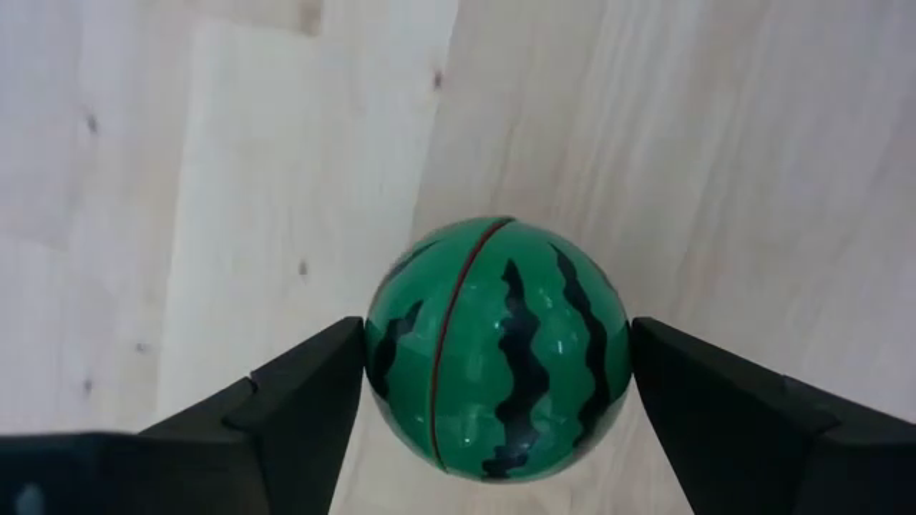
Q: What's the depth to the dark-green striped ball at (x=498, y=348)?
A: approximately 8.8 cm
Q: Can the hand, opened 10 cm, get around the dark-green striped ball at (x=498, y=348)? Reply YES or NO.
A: YES
